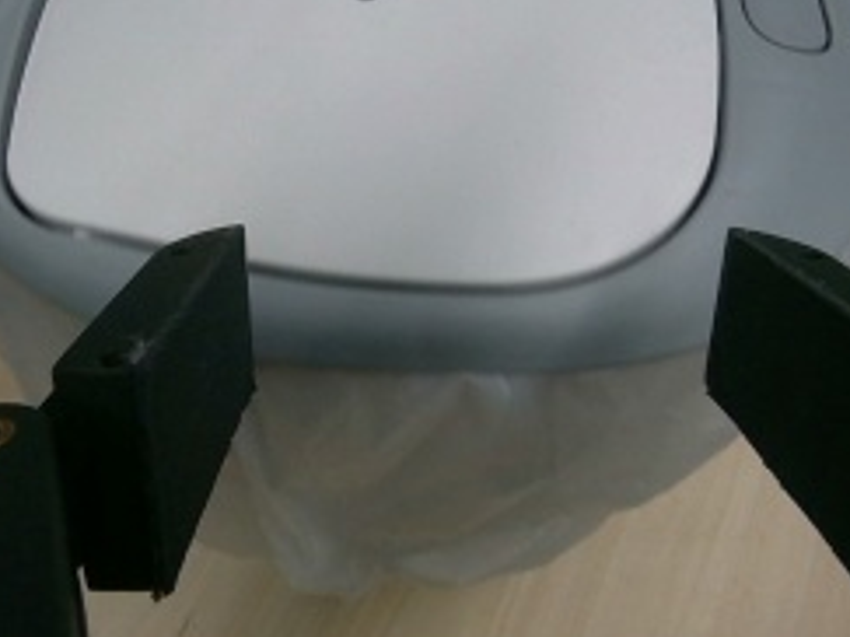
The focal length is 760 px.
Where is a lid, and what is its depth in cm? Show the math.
Position in the image: (376, 61)
Endpoints: (33, 47), (715, 47)
Size in the image = 715 - 33 = 682 px
Physical size ≈ 15.0 cm
Distance = focal length × physical size / size in the image = 760 × 15.0 / 682 = 16.7 cm
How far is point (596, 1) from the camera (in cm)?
17.3
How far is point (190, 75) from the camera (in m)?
0.162
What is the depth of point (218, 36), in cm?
16.7
